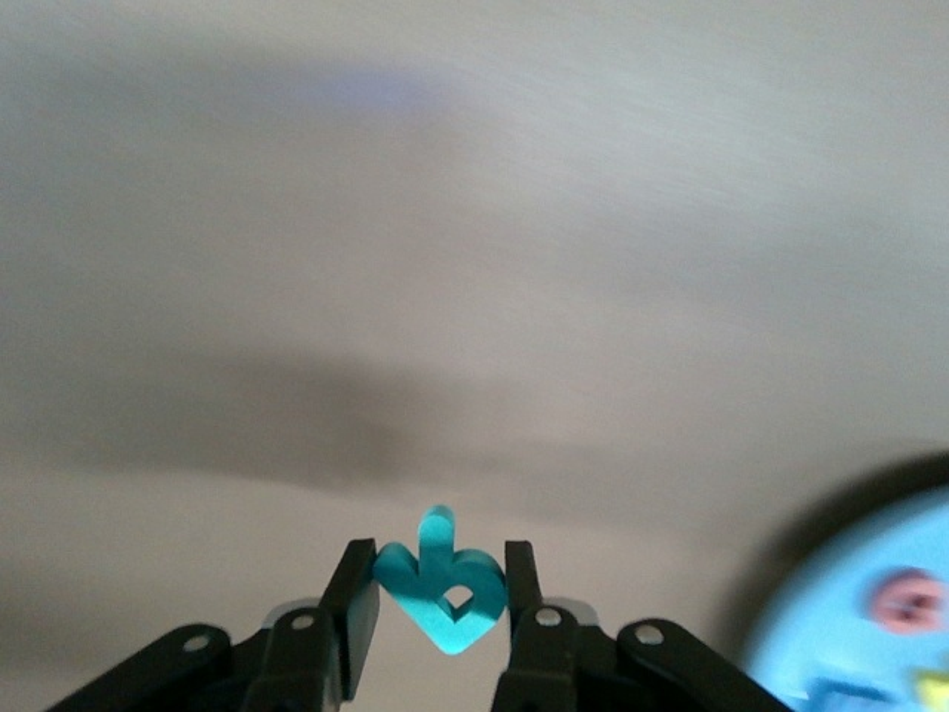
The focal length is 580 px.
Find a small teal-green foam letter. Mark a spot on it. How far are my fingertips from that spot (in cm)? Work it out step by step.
Where the fingertips would meet: at (440, 567), depth ≈ 16.4 cm
Small teal-green foam letter: at (441, 592), depth ≈ 14.6 cm
Forward = object depth - fingertip depth = 14.6 - 16.4 = -1.8 cm
Right of the fingertips ≈ 0.1 cm
Down from the fingertips ≈ 0.0 cm
Straight-line distance = sqrt(forward^2 + right^2 + down^2) = sqrt((-1.8)^2 + 0.1^2 + 0.0^2) = 1.8 cm
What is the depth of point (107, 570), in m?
0.218
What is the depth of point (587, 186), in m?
0.183
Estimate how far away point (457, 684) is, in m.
0.259
